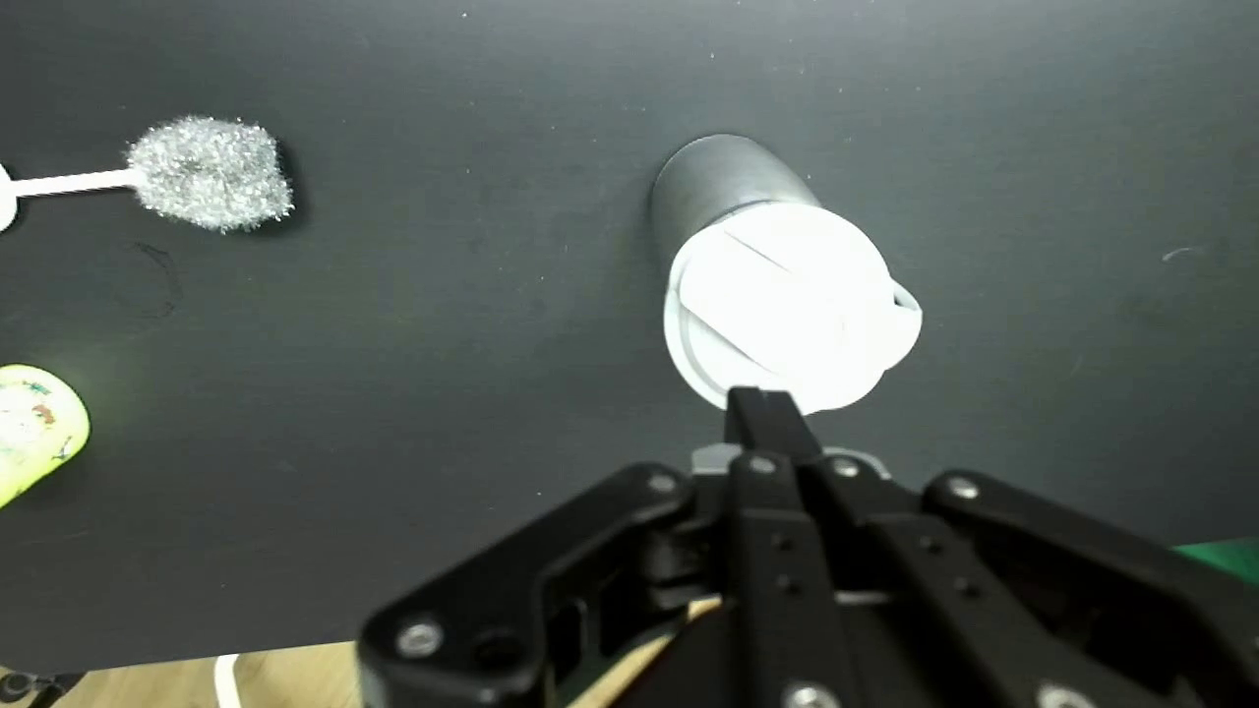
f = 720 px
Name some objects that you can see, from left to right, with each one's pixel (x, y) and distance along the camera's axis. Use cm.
yellow green object: [43, 423], 52.8 cm
silver scrubbing brush: [213, 174], 43.9 cm
white tumbler with lid: [769, 287], 26.5 cm

